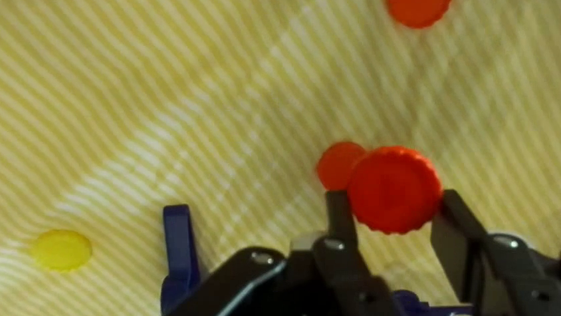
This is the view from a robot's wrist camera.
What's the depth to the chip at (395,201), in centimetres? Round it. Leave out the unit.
15

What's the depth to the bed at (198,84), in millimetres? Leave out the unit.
253

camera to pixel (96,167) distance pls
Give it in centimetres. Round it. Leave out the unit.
27

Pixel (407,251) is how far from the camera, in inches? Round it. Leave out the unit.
12

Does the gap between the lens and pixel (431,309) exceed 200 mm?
yes

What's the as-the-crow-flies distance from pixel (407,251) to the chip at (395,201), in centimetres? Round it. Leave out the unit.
15

